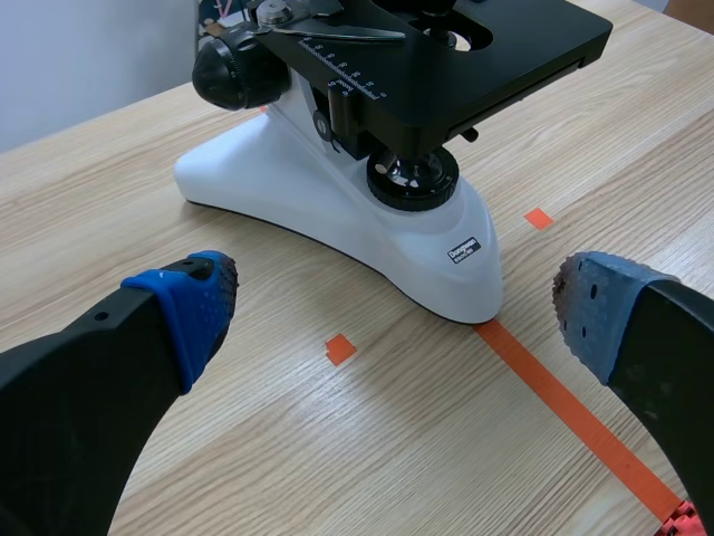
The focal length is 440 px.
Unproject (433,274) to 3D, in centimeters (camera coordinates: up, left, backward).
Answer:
(0.1, -4.9, -29.5)

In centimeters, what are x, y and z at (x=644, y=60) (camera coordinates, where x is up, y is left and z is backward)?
(25.9, -34.1, -52.2)

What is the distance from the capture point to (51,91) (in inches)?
47.41

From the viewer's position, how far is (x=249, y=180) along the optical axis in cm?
35.5

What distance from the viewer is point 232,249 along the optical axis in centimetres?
37.6

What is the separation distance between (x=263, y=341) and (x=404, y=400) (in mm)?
111

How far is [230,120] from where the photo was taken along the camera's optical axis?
18.82 inches

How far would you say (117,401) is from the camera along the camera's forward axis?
78mm

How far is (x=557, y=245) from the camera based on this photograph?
371 millimetres

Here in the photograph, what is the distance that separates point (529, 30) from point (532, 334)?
202 mm

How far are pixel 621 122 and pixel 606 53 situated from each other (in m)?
0.136

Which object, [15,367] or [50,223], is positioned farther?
[50,223]

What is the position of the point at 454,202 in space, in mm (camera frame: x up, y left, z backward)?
(51, -65, -305)

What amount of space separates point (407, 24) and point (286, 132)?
0.509 ft

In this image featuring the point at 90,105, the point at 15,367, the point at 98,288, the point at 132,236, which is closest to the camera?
the point at 15,367

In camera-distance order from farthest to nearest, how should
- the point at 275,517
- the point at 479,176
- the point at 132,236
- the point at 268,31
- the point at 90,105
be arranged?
the point at 90,105
the point at 479,176
the point at 132,236
the point at 275,517
the point at 268,31

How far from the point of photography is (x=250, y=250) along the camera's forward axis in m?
0.375

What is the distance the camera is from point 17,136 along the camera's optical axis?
3.991 feet

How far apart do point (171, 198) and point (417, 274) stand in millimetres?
257

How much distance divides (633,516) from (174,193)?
0.435m

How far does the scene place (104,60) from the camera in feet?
4.089

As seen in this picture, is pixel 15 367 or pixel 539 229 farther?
pixel 539 229

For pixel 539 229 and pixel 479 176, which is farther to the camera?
pixel 479 176
